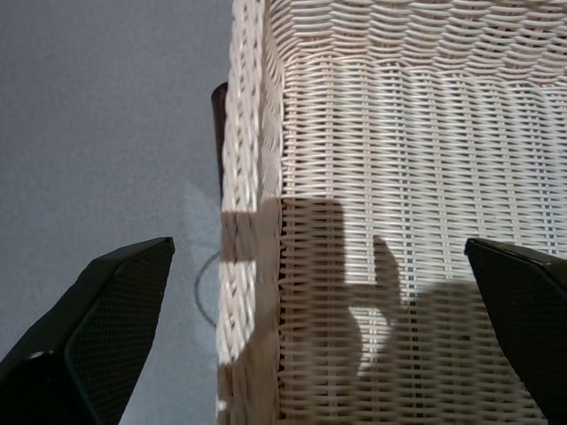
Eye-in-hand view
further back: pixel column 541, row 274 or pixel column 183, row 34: pixel column 183, row 34
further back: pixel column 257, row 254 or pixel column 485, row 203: pixel column 485, row 203
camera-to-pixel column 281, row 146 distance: 218 millimeters
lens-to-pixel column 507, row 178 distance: 241 millimeters
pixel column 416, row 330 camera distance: 216 millimeters
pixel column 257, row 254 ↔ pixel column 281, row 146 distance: 83 millimeters
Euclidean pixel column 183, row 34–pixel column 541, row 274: 703 millimeters
